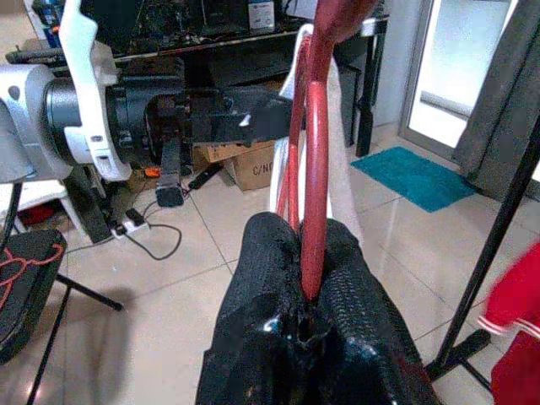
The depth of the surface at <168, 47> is 1078 millimetres.
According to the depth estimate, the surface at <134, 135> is 163 millimetres from the camera.
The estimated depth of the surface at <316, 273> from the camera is 67 millimetres.
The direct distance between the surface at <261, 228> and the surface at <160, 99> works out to 108 millimetres.
